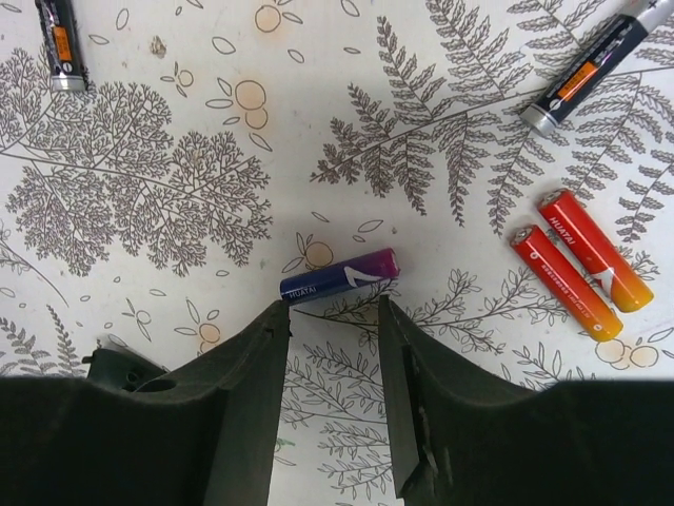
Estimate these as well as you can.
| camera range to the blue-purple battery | 0.144 m |
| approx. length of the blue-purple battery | 0.044 m |
